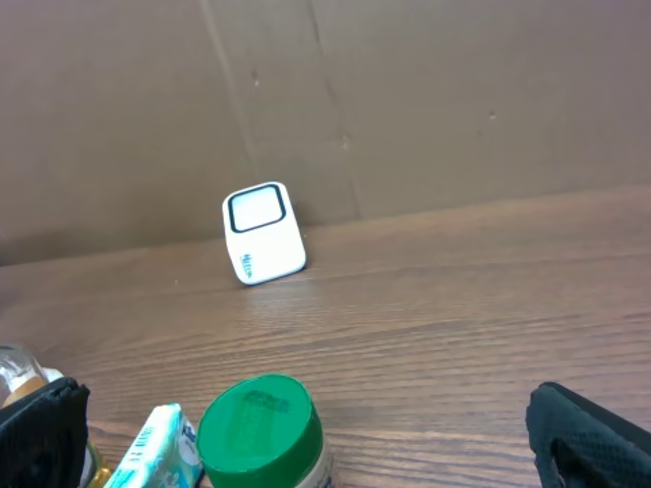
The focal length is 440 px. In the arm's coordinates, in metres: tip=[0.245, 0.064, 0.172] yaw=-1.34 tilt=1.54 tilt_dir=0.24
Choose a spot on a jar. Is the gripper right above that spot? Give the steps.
Jar: pixel (262, 431)
Spot straight below the gripper: below the picture
Error right in the picture ~ -0.058 m
Error up in the picture ~ 0.091 m
Picture right, in the arm's axes = (cos(yaw), sin(yaw)) = (cos(-1.34), sin(-1.34)) = (0.229, -0.973)
Picture up, in the arm's axes = (-sin(yaw), cos(yaw)) = (0.973, 0.229)
Move = error right * picture right + error up * picture up = -0.058 * (0.229, -0.973) + 0.091 * (0.973, 0.229) = (0.075, 0.077) m
Target = tip + move = (0.245, 0.064) + (0.075, 0.077) = (0.320, 0.141) m
Distance to move = sqrt(0.075**2 + 0.077**2) = 0.107 m
Lined up (within 0.02 m)? 0.107 >= 0.02, so no
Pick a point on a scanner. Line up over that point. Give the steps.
Scanner: pixel (263, 233)
Spot straight below the gripper: below the picture
Error right in the picture ~ -0.107 m
Error up in the picture ~ 0.416 m
Picture right, in the arm's axes = (cos(yaw), sin(yaw)) = (cos(-1.34), sin(-1.34)) = (0.229, -0.973)
Picture up, in the arm's axes = (-sin(yaw), cos(yaw)) = (0.973, 0.229)
Move = error right * picture right + error up * picture up = -0.107 * (0.229, -0.973) + 0.416 * (0.973, 0.229) = (0.380, 0.199) m
Target = tip + move = (0.245, 0.064) + (0.380, 0.199) = (0.625, 0.263) m
Distance to move = sqrt(0.380**2 + 0.199**2) = 0.429 m
Lined up to begin with (within 0.02 m)? 0.429 >= 0.02, so no
